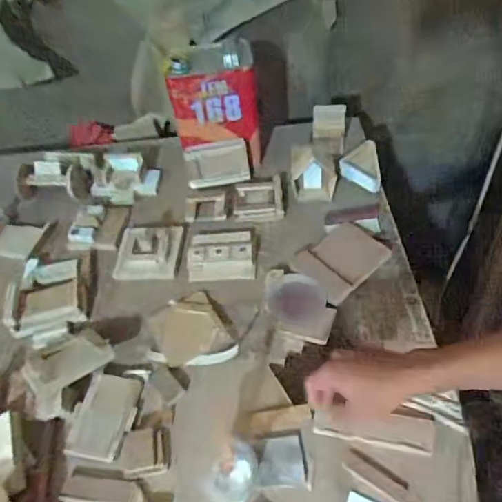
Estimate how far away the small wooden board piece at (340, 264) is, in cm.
76.8
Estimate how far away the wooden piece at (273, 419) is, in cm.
61.5
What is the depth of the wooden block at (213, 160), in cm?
92.5
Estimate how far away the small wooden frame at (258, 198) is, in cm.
87.4
